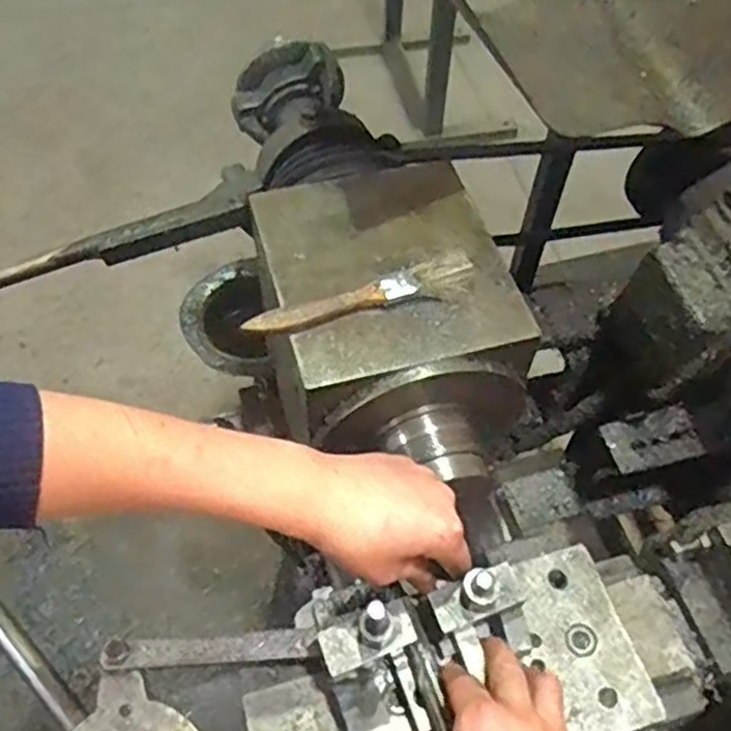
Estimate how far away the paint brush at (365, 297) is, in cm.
47.8
